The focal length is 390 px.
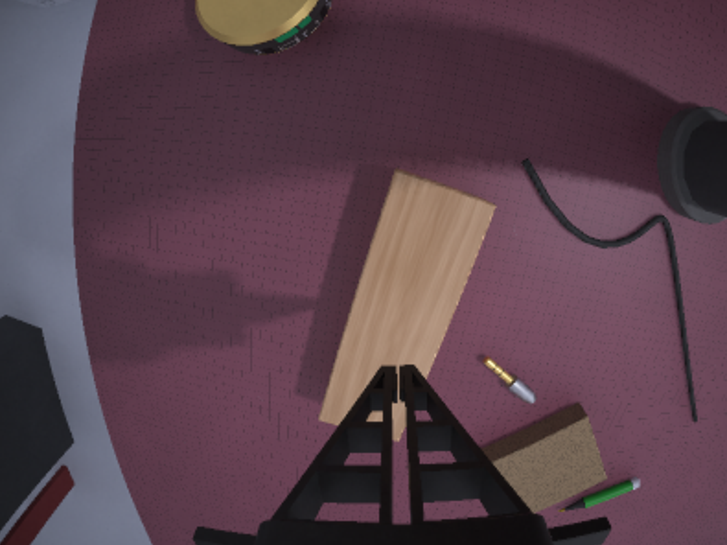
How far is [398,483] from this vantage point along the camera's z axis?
32.1 centimetres

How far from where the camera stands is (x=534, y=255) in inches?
9.82

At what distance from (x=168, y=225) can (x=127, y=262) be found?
54 millimetres

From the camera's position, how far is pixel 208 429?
0.322m

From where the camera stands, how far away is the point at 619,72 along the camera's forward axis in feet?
0.671

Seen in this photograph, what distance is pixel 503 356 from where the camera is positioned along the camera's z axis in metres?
0.274

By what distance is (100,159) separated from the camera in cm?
25.7

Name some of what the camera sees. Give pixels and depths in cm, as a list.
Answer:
- box (551, 459): 27.5 cm
- marker (604, 494): 30.2 cm
- plug (512, 382): 27.0 cm
- block (407, 288): 22.7 cm

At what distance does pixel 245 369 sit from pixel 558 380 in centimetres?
25.1

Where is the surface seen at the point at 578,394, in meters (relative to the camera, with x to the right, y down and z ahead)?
(0.177, 0.102, 0.279)

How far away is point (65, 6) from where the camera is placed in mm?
802

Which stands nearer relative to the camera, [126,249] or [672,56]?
[672,56]

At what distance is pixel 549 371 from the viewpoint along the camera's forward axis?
27.4cm

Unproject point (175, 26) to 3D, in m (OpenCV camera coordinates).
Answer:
(-0.140, -0.177, 0.224)

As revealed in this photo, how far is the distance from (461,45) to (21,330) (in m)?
1.673

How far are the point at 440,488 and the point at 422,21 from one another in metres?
0.252
